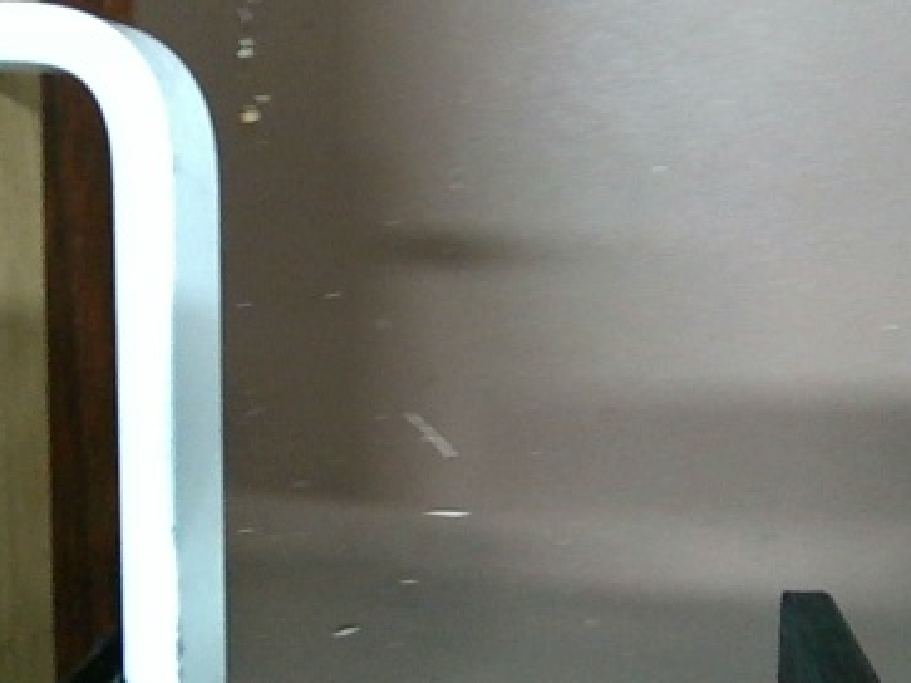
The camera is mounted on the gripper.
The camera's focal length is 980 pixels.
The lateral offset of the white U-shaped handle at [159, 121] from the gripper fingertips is 0.04 m to the left.
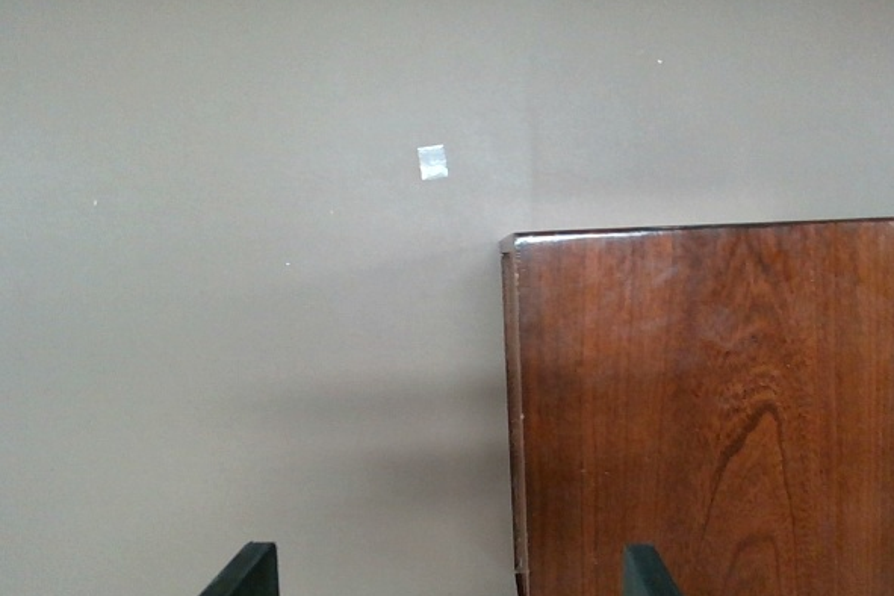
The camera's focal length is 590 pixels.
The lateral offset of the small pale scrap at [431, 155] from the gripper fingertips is 0.04 m to the left.
